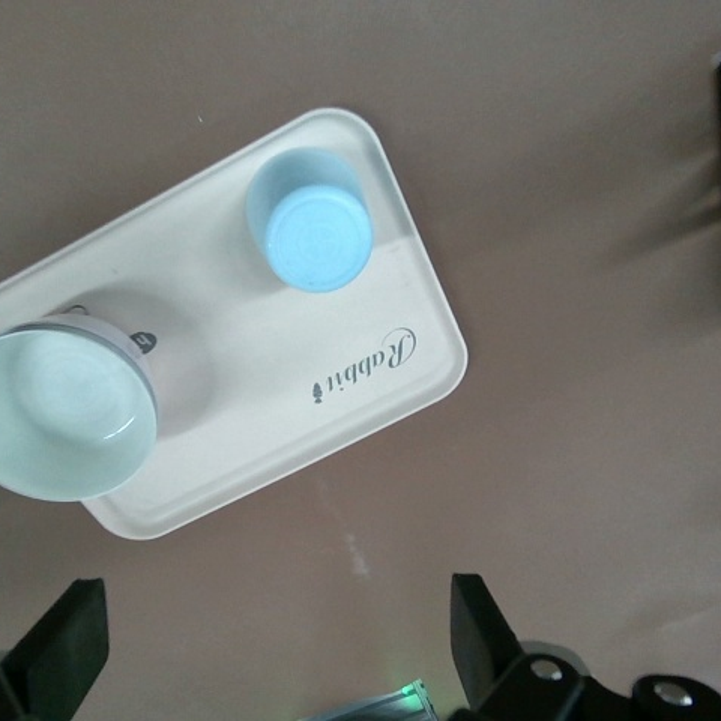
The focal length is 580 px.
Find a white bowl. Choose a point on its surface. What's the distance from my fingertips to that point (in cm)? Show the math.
Where the fingertips would meet: pixel (282, 587), depth ~ 16.4 cm
White bowl: pixel (57, 409), depth ~ 39.4 cm
Ahead = object depth - fingertip depth = 39.4 - 16.4 = 23.0 cm
Right of the fingertips ~ -16.7 cm
Down from the fingertips ~ -3.4 cm
Total distance = sqrt(ahead**2 + right**2 + down**2) = sqrt(23.0**2 + (-16.7)**2 + (-3.4)**2) = 28.6 cm
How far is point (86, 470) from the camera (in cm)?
39.1
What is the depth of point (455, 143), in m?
0.366
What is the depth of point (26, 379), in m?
0.379
